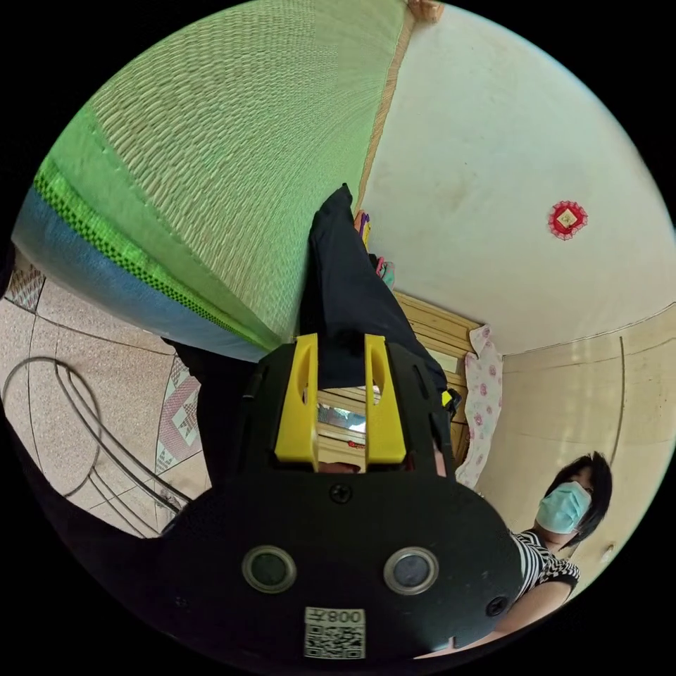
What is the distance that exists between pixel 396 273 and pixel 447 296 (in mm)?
566

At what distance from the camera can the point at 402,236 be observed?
119.8cm

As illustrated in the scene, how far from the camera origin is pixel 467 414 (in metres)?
1.623

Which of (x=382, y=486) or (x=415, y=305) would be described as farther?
(x=415, y=305)

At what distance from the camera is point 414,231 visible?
1.111 meters

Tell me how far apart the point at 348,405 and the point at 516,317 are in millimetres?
1915

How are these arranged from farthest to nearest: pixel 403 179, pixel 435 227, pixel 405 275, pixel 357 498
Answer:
pixel 405 275
pixel 435 227
pixel 403 179
pixel 357 498

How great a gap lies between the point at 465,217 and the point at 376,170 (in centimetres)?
55.5

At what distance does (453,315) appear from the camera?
1.942 meters

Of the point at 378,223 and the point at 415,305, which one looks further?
the point at 415,305

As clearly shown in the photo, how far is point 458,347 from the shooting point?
1874 mm

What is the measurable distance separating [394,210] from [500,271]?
0.890 meters

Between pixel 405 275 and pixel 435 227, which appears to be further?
pixel 405 275

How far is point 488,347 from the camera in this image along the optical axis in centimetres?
188.6

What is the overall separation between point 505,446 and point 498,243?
2618mm

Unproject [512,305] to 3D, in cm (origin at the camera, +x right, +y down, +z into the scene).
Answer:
(157.4, -36.3, 139.1)

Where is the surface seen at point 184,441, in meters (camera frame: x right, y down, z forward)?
(-0.862, 0.533, 0.807)

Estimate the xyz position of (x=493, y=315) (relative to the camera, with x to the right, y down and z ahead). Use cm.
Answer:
(158.0, -30.7, 167.3)

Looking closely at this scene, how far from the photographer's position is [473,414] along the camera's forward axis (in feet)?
5.377

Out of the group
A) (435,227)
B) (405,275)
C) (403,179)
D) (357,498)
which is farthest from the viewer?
(405,275)

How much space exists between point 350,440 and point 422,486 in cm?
185.0

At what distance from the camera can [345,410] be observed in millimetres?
1749

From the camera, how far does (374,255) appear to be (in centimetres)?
143.0
